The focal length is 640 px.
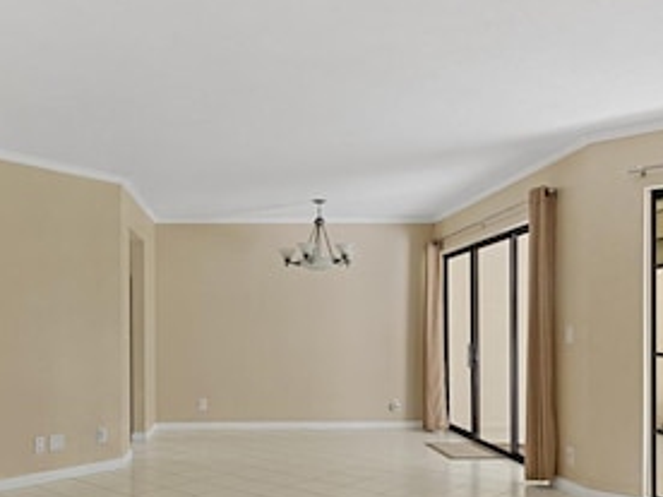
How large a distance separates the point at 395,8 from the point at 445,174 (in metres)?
3.30

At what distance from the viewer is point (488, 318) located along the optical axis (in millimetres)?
8172

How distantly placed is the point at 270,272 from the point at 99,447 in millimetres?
3461

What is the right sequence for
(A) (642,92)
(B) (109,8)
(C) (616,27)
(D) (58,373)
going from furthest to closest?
(D) (58,373) → (A) (642,92) → (C) (616,27) → (B) (109,8)

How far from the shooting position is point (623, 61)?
12.2 ft

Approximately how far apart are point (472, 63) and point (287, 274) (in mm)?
4906

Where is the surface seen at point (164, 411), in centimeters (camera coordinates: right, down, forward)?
(-217, 210, 772)

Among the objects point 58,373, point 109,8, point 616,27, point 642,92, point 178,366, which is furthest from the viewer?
point 178,366

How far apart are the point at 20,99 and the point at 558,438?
465 centimetres

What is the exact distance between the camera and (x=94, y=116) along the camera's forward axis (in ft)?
13.6

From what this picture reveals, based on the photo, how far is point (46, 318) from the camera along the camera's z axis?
16.2 ft

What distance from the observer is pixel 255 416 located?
25.9 ft

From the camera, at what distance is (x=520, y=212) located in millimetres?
6196

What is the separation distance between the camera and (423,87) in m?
3.93

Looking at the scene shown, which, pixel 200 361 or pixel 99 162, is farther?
pixel 200 361

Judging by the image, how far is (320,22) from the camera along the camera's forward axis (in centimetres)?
306

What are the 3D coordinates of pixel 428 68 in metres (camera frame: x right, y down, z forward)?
(0.48, -0.93, 3.65)

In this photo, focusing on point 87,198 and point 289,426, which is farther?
point 289,426

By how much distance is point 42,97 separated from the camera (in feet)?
12.4

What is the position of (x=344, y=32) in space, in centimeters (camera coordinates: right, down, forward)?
(3, -98, 317)

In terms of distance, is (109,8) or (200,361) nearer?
(109,8)

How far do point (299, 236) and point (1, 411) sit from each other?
4585 millimetres

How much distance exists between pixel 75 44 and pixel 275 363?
549 cm
